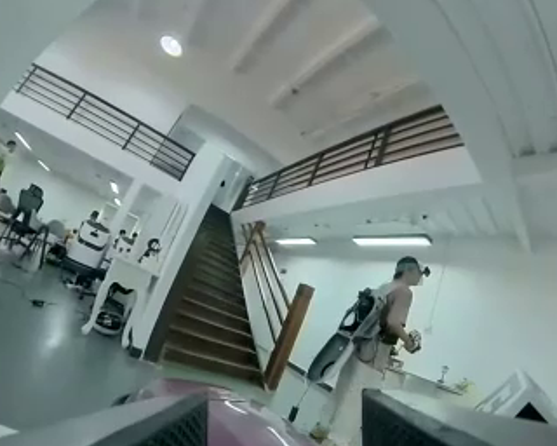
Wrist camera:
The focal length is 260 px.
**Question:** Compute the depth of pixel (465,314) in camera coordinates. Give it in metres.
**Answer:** Roughly 2.4 meters

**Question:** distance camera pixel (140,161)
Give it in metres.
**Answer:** Roughly 5.5 meters

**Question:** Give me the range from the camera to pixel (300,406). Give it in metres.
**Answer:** Roughly 2.3 meters

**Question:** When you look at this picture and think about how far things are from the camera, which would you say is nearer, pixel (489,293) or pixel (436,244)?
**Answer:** Pixel (489,293)

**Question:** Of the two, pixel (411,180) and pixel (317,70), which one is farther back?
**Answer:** Pixel (317,70)

